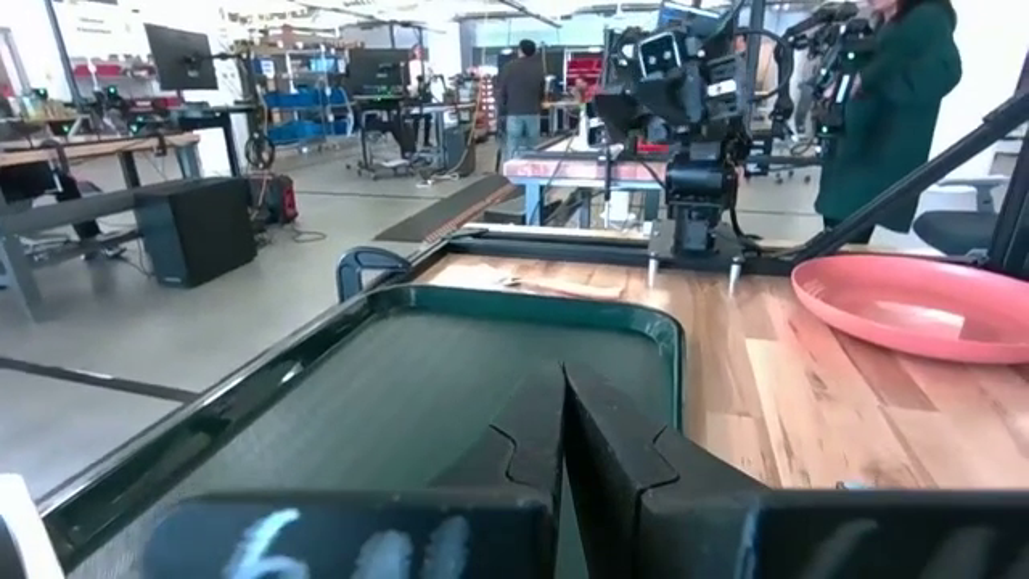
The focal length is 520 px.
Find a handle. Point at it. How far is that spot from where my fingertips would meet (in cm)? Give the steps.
Where the fingertips would meet: at (566, 385), depth ≈ 11.0 cm
Handle: at (365, 258), depth ≈ 68.0 cm
Ahead = object depth − fingertip depth = 68.0 − 11.0 = 57.0 cm
Right of the fingertips ≈ -21.0 cm
Down from the fingertips ≈ -6.6 cm
Total distance = √(ahead² + right² + down²) = √(57.0² + (-21.0)² + (-6.6)²) = 61.1 cm
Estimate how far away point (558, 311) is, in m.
0.575
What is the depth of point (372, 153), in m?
5.491
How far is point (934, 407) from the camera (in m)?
0.409
